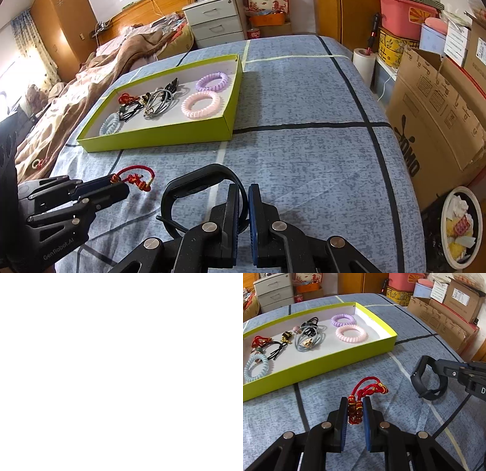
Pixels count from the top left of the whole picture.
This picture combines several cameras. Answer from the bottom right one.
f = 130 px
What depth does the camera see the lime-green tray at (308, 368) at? 142 mm
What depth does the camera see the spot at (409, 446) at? 67 mm
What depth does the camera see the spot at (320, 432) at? 68 mm
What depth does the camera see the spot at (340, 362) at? 164 mm
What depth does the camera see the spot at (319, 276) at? 1130 mm
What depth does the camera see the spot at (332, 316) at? 255 mm
